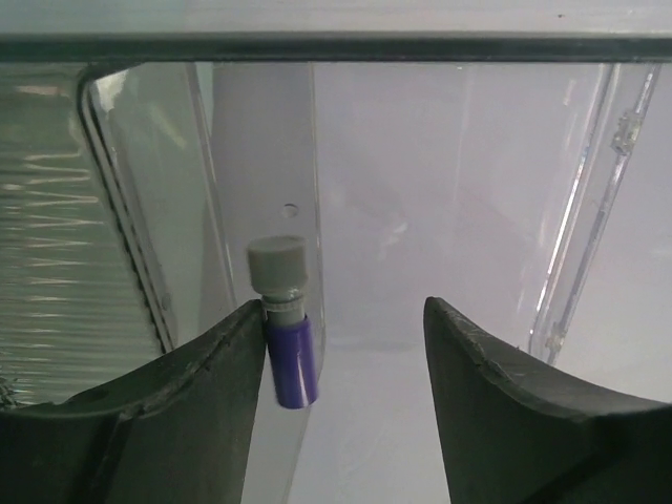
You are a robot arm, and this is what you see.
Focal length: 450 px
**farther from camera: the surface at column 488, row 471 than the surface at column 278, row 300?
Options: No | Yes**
No

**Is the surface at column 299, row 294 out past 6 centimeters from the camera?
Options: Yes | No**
Yes

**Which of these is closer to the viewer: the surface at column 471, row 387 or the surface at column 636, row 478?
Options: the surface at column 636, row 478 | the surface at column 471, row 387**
the surface at column 636, row 478

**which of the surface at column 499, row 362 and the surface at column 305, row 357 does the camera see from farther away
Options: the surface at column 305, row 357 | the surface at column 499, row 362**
the surface at column 305, row 357

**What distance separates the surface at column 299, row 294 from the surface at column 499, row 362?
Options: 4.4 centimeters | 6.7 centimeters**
6.7 centimeters

